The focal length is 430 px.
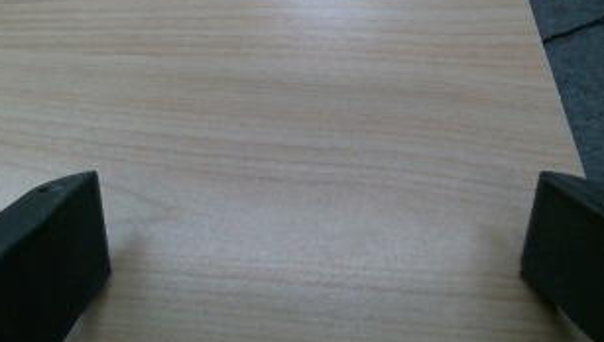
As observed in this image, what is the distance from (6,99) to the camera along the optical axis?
0.377 ft

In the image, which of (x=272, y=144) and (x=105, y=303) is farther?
(x=272, y=144)

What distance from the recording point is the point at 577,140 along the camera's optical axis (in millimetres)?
936

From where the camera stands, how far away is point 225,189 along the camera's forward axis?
10.5 centimetres

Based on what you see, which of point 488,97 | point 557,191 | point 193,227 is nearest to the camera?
point 557,191

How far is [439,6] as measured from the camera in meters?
0.140

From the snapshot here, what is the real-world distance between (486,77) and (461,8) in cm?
2.9

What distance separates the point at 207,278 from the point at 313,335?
0.086ft

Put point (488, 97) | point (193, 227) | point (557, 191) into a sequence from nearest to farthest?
point (557, 191)
point (193, 227)
point (488, 97)

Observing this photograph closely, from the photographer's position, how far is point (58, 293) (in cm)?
6.6

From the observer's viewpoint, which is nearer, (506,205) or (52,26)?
(506,205)

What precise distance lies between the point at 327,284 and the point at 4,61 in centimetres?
11.3

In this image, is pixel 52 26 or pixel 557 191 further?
pixel 52 26

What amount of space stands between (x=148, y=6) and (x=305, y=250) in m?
0.094

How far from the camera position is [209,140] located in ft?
0.367

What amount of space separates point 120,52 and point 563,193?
11.8cm

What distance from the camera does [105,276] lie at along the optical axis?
0.090m

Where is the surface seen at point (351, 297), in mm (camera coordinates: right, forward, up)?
(11, 95, -28)

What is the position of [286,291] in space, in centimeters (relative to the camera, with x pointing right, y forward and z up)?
(-0.4, 9.5, -2.7)

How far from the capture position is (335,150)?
0.112 metres

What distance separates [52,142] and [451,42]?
0.118 metres

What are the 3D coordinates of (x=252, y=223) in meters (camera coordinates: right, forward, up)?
(-0.012, 0.102, -0.012)

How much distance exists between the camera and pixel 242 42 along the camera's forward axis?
0.129 m
